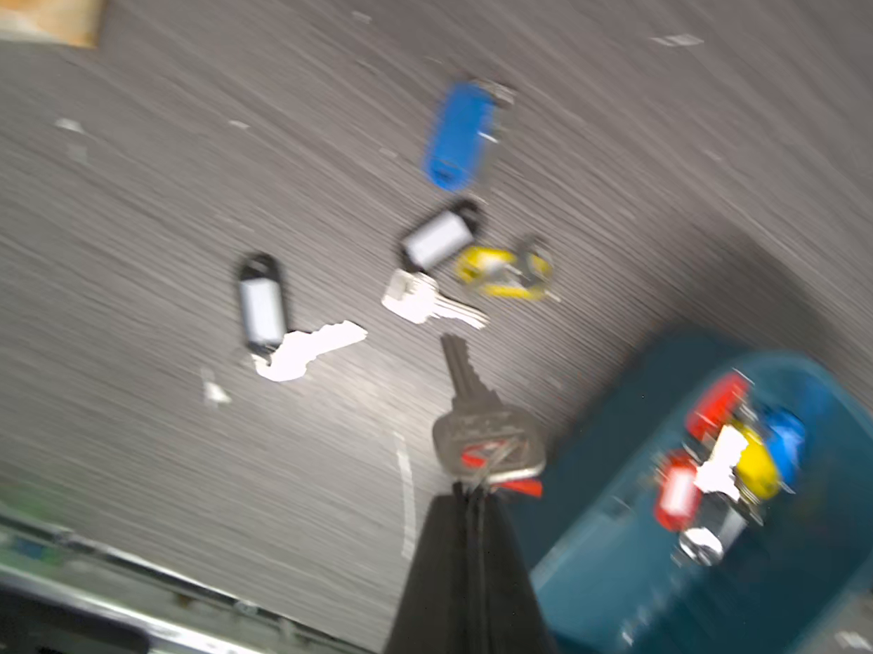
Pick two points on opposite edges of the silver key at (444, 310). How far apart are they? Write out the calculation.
Real span ≈ 5.5 cm
Endpoints: (388, 283), (480, 328)
Apparent span = sqrt((480 - 388)^2 + (328 - 283)^2) = 102 px
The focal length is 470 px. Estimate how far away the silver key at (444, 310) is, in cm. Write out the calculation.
Depth = focal length * real span / apparent span = 470 * 5.5 / 102 = 25.3 cm
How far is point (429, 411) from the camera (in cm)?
26.4
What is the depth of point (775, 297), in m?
0.284
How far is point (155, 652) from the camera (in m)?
0.262
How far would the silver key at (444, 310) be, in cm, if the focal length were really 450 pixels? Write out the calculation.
Depth = focal length * real span / apparent span = 450 * 5.5 / 102 = 24.3 cm
